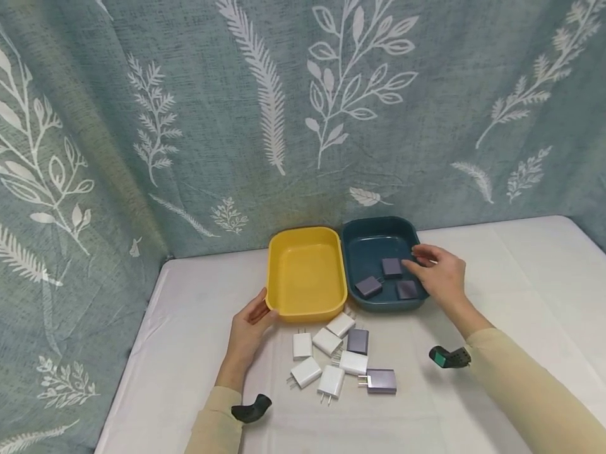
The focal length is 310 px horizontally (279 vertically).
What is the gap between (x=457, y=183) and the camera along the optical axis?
0.650 m

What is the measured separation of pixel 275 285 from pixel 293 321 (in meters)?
0.105

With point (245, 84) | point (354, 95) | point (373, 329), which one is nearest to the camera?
point (245, 84)

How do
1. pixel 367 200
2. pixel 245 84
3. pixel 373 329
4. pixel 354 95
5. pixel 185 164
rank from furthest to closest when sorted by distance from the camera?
pixel 367 200
pixel 373 329
pixel 185 164
pixel 354 95
pixel 245 84

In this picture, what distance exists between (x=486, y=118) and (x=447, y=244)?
0.334 m

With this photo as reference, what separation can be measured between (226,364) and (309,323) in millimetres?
176

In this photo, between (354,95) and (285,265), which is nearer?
(354,95)

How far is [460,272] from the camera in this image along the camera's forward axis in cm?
51.7

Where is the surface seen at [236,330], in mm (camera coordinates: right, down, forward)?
(-124, 214, 575)

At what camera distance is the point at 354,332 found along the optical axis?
1.940 ft

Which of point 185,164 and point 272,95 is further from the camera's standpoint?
point 185,164

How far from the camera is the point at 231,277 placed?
0.747 metres

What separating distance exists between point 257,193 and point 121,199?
0.918ft

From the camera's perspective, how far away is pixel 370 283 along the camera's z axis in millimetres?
652

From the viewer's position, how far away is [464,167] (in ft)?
2.022

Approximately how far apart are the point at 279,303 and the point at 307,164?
32.7 cm

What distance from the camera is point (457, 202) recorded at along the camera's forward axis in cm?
70.1

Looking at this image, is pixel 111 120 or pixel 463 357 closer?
pixel 463 357

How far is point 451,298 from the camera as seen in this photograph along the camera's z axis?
19.84 inches

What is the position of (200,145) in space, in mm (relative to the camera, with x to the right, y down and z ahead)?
(-176, -155, 529)

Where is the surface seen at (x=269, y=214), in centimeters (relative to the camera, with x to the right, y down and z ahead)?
(-7.3, -3.0, 68.5)

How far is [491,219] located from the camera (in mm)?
753

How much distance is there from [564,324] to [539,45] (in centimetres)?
51.4
